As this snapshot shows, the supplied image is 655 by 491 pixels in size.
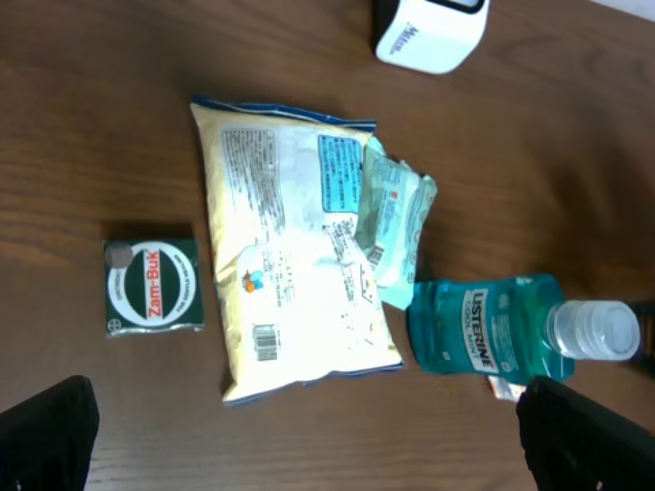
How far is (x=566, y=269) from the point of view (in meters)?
0.472

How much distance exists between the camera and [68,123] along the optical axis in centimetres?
30.4

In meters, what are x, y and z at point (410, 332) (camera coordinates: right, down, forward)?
(0.070, 0.074, 0.381)

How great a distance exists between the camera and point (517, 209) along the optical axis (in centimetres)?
45.8

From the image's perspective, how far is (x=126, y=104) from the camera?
32.1 centimetres

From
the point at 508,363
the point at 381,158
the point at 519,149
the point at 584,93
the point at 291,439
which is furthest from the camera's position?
the point at 584,93

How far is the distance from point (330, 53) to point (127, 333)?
291mm

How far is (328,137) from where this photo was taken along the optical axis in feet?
1.013

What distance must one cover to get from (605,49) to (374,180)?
410 millimetres

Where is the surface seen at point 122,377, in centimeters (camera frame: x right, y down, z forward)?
(-13.9, 8.9, 29.1)

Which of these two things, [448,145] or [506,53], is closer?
[448,145]

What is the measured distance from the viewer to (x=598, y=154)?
0.523m

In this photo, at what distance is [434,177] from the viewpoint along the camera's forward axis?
423 millimetres

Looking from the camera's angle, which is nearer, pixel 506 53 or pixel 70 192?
pixel 70 192

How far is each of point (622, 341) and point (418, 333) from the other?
0.156 m

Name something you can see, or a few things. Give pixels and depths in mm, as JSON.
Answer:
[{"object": "green Zam-Buk box", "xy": [150, 284], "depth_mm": 285}, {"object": "bottle", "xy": [498, 328], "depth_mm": 294}, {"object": "pale snack bag", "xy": [287, 259], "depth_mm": 304}, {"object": "teal wipes pack", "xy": [396, 218], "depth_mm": 359}]

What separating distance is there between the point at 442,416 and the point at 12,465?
370 mm

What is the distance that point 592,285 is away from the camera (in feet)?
1.584
